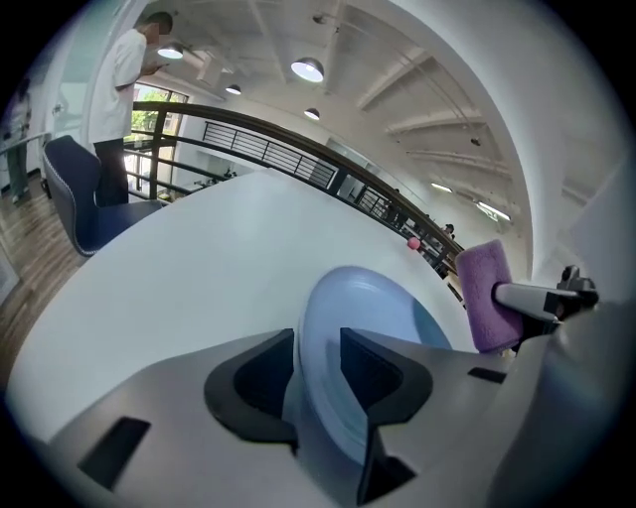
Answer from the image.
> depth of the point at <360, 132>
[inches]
It's roughly 187.5in from the lens.
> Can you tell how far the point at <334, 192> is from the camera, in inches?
Roughly 35.6in from the viewpoint.
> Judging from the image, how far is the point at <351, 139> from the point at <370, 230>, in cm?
Looks like 645.7cm.
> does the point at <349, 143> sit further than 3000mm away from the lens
yes
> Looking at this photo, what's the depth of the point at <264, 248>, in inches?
It's roughly 8.5in from the lens.
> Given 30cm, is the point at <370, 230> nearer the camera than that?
no
